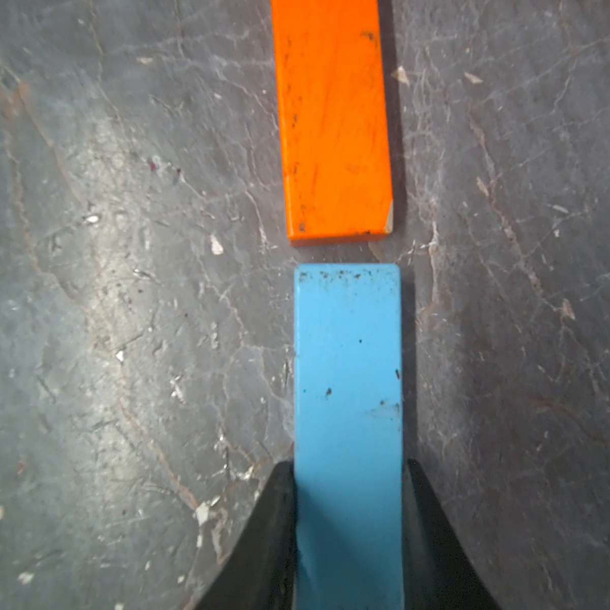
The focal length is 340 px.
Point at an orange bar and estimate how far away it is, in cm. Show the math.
Location: (335, 122)
Endpoints: (279, 123), (386, 116)
Size in the image = √((386 - 279)² + (123 - 116)²) = 107 px
Physical size ≈ 2.9 cm
Distance = focal length × physical size / size in the image = 340 × 2.9 / 107 = 9.2 cm
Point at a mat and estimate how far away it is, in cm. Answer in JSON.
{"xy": [81, 316], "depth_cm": 9.5}
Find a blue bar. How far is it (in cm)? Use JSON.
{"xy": [347, 359], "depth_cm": 8.9}
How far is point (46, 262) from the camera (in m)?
0.095
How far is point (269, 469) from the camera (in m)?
0.100
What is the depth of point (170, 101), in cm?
10.0
